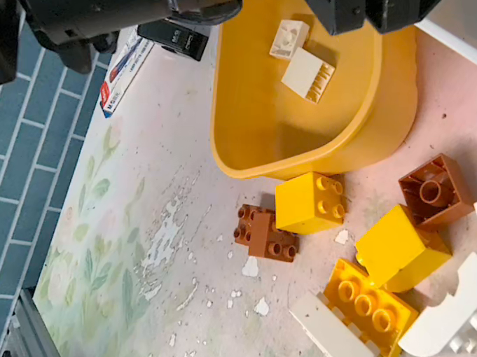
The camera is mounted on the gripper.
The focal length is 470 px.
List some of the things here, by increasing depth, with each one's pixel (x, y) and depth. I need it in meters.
1. yellow toy brick: [397, 255]; 0.272 m
2. brown toy brick: [436, 194]; 0.285 m
3. yellow toy brick: [310, 203]; 0.331 m
4. brown toy brick: [256, 229]; 0.368 m
5. white toy brick: [306, 74]; 0.388 m
6. white toy brick: [291, 36]; 0.417 m

